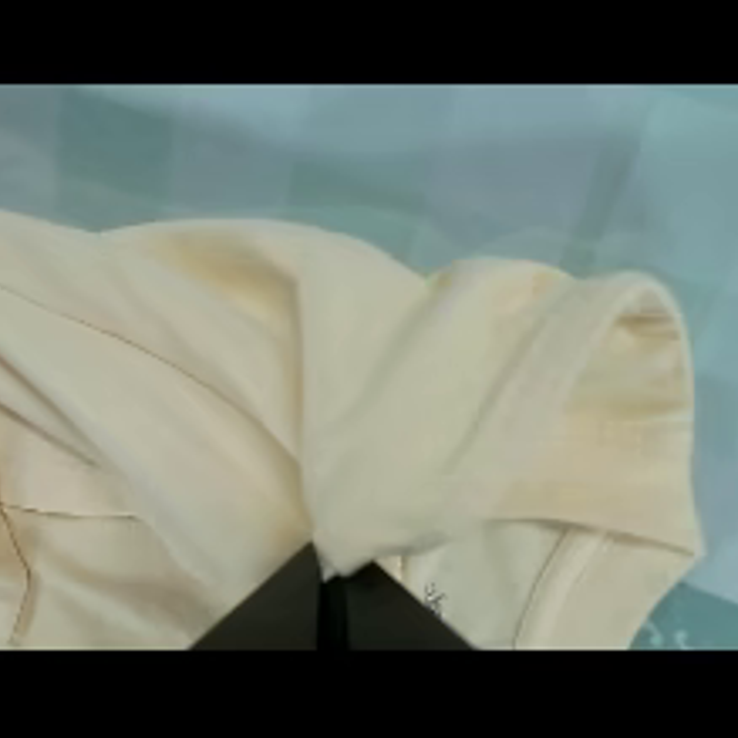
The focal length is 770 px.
the point at <143, 197> depth: 242 millimetres
the point at <503, 170> depth from viewpoint: 205 millimetres
camera-nearest of the point at <463, 123> and the point at <288, 571>: the point at <288, 571>
3D distance between the point at <294, 213> and the point at <288, 571>: 109 millimetres
the point at <294, 213> depth value: 229 millimetres
